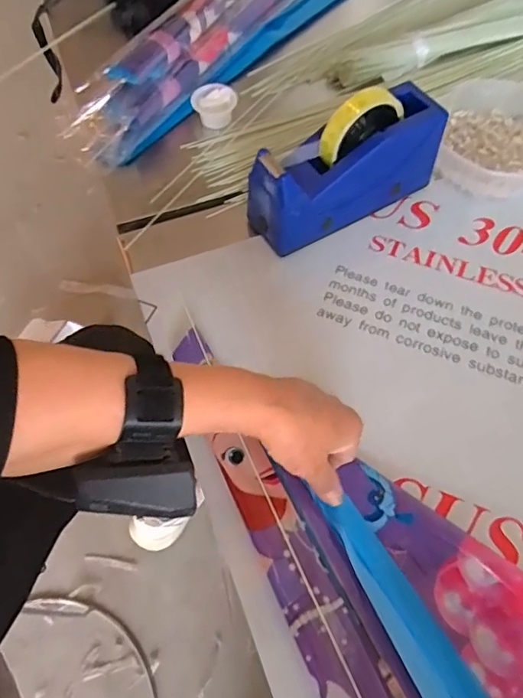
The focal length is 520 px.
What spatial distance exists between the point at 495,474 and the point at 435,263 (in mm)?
221

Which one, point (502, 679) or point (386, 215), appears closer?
point (502, 679)

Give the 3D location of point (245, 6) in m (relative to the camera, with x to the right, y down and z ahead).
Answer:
(-0.021, -0.463, 0.704)

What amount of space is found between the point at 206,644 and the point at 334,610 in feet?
1.550

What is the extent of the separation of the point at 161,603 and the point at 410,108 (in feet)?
2.439

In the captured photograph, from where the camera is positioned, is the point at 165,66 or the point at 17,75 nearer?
the point at 165,66

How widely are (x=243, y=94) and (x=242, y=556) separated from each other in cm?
55.2

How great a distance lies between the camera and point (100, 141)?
1.849ft

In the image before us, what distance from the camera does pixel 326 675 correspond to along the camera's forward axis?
14.17 inches

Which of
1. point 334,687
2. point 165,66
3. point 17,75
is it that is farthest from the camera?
point 17,75

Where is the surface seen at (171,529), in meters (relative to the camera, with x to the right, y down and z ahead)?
(-0.136, 0.273, 0.789)

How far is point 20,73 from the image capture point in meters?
1.183

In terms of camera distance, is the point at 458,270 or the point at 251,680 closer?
the point at 458,270

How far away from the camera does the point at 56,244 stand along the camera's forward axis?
1.200 meters

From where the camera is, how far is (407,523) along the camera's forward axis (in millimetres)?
407

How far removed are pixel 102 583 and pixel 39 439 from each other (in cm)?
60.9

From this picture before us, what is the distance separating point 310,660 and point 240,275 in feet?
1.129

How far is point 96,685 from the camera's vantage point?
29.01 inches

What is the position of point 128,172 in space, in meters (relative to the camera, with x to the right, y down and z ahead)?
(-0.304, -0.404, 1.192)

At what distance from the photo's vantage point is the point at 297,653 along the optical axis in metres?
0.369

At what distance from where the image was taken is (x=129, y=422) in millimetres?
304

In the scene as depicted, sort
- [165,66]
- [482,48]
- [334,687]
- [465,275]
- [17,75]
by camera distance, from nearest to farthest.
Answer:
[334,687] < [465,275] < [165,66] < [482,48] < [17,75]

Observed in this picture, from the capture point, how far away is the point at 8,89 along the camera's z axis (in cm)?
122.5
